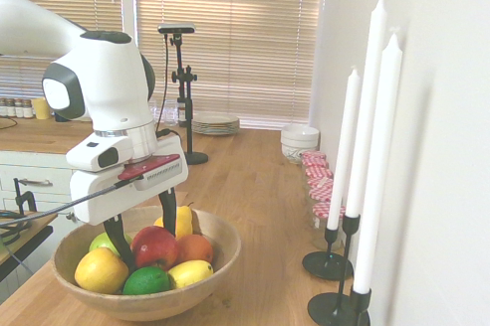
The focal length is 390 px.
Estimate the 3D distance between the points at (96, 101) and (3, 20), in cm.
27.2
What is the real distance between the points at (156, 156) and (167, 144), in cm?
2.9
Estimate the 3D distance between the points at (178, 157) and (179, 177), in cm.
3.5
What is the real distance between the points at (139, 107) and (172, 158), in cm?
12.1
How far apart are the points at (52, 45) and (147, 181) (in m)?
0.323
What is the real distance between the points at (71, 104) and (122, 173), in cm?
11.9
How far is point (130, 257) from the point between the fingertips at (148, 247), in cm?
4.4
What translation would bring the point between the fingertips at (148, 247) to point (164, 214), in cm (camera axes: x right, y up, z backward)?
2.5, 5.6, -0.8
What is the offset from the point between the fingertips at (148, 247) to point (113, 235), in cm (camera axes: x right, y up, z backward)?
-4.0, 3.1, 5.9
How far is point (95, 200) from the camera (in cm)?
54.7
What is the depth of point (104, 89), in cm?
52.4
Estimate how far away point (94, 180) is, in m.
0.533
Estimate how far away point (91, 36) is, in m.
0.514
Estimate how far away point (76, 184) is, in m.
0.537
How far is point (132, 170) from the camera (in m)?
0.593
